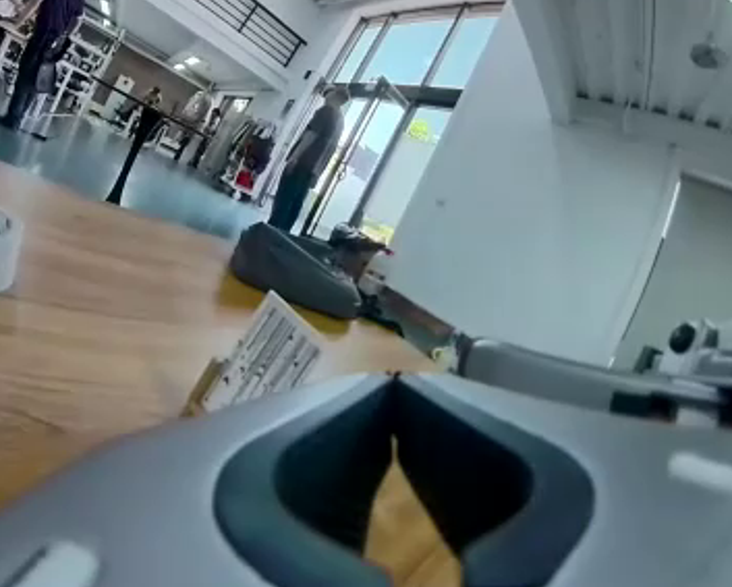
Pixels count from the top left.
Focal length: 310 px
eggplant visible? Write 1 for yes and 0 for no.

0

How far off is the spot at x=629, y=173 from whoever took this picture?

It's roughly 6.3 ft from the lens.

Locate a card with one point. Not visible? Then just say not visible.

x=258, y=347

Depth reading at the spot at x=554, y=63?

Roughly 5.3 ft from the viewpoint.

